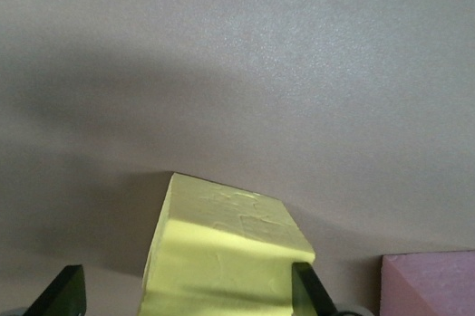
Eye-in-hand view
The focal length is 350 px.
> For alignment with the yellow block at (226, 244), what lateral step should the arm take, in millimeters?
Right by 16 millimeters.
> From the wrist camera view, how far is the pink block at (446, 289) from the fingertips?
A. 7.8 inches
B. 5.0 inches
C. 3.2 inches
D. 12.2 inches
B
